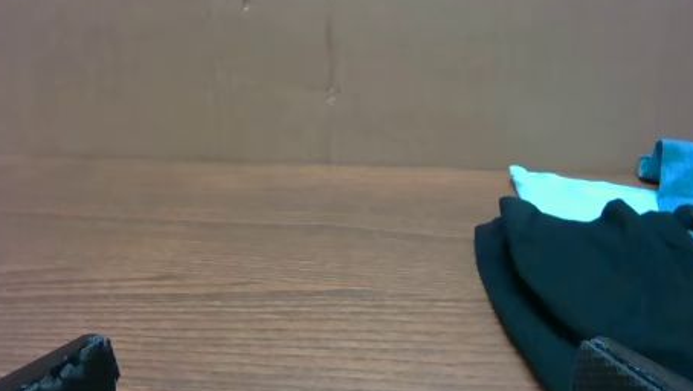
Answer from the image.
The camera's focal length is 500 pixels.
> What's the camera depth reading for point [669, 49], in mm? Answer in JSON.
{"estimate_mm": 552}
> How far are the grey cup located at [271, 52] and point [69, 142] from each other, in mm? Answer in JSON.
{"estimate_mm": null}
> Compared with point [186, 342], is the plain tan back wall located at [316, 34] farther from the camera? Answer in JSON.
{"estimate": true}
